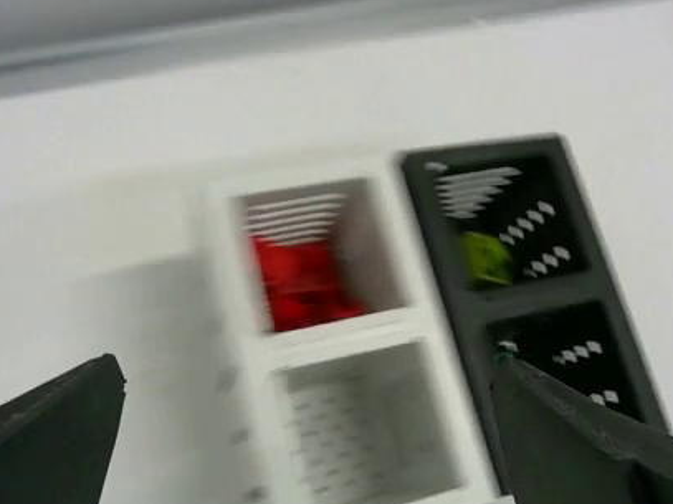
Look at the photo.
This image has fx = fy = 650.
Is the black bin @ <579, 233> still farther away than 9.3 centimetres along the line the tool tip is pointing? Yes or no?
Yes
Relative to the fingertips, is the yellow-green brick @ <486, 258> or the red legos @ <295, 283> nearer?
That's the red legos.
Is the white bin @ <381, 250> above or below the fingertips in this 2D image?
In the 2D image, the white bin @ <381, 250> is above the fingertips.
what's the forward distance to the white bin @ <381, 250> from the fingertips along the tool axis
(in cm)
Roughly 16.0 centimetres ahead of the tips.
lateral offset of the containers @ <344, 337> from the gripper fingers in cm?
Roughly 1.3 centimetres to the right.
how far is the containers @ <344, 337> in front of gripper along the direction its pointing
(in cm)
10.4 centimetres.
